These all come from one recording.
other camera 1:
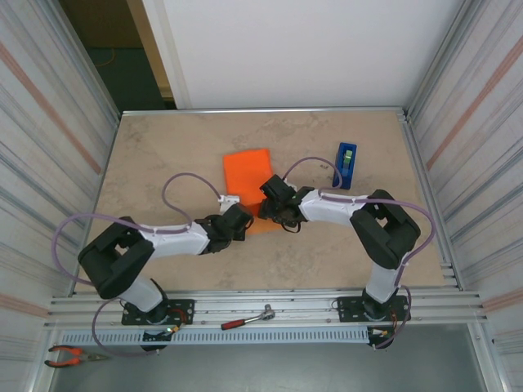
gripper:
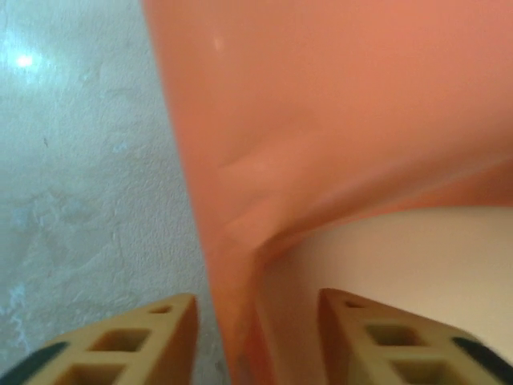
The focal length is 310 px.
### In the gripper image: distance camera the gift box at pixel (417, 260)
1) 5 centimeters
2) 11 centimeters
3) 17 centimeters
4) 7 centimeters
2)

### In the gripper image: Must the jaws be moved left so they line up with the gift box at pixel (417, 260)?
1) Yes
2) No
2)

